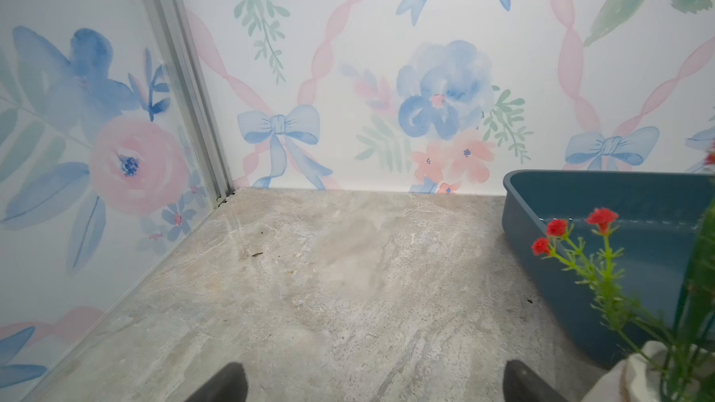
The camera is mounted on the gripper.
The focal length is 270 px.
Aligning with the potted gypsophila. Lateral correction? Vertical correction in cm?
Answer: 15 right, 5 down
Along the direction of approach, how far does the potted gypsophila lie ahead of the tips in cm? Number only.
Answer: 2
